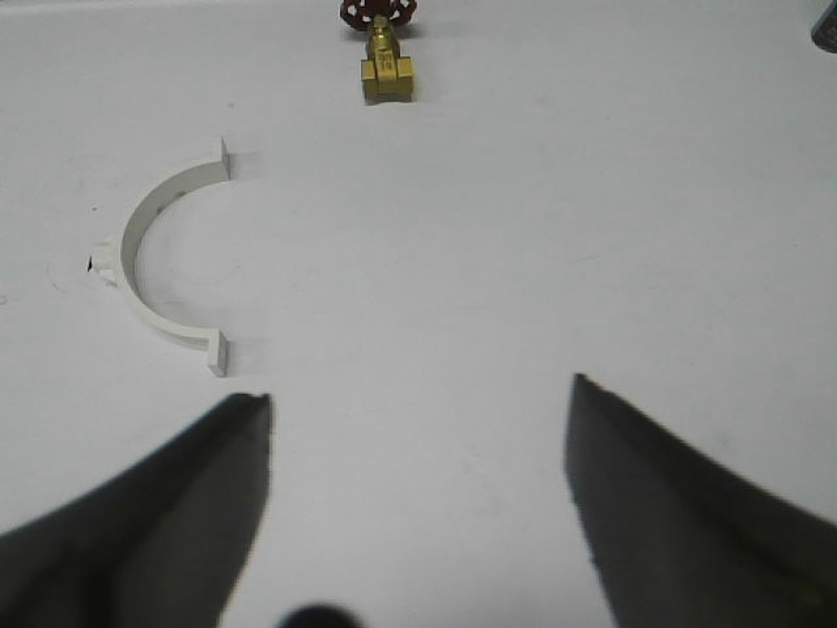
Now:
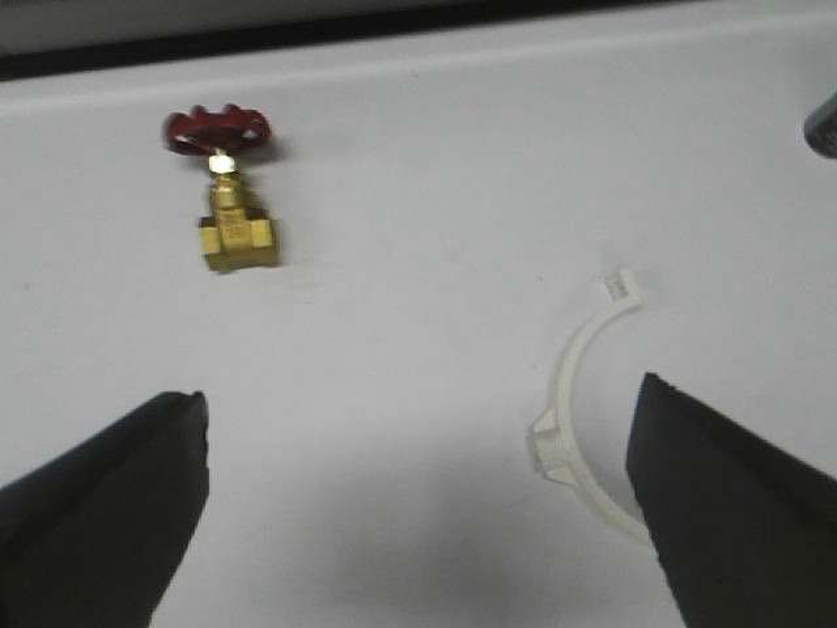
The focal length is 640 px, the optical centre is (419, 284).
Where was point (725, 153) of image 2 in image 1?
[749, 45]
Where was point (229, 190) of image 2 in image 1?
[384, 38]
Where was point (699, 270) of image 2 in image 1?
[731, 117]
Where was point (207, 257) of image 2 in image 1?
[364, 82]
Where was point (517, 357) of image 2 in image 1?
[591, 167]
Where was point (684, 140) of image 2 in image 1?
[718, 35]
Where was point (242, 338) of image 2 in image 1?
[385, 145]
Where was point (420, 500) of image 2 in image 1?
[517, 253]
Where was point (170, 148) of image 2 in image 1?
[341, 14]
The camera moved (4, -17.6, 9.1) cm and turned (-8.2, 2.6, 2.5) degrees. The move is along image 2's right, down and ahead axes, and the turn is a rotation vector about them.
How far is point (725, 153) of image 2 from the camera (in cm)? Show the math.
In image 1: (749, 45)
Lens distortion: small
Corrected for the turn = (749, 45) rotated by (8.2, -2.6, -2.5) degrees = (721, -74)
Disparity in y = -74 - 153 = -227 px
Pixels from centre = -74 - 284 = -358 px
Depth = (focal length · move down - pixels from centre · move ahead) / disparity = (640 · (-17.6) - (-358) · 9.1) / (-227) = (-11264 - (-3257.8)) / (-227) = -8006.2 / (-227) = 35.3 cm
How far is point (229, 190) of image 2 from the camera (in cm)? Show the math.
In image 1: (384, 38)
Lens distortion: small
Corrected for the turn = (384, 38) rotated by (8.2, -2.6, -2.5) degrees = (338, -73)
Disparity in y = -73 - 190 = -263 px
Pixels from centre = -73 - 284 = -357 px
Depth = (focal length · move down - pixels from centre · move ahead) / disparity = (640 · (-17.6) - (-357) · 9.1) / (-263) = (-11264 - (-3248.7)) / (-263) = -8015.3 / (-263) = 30.5 cm
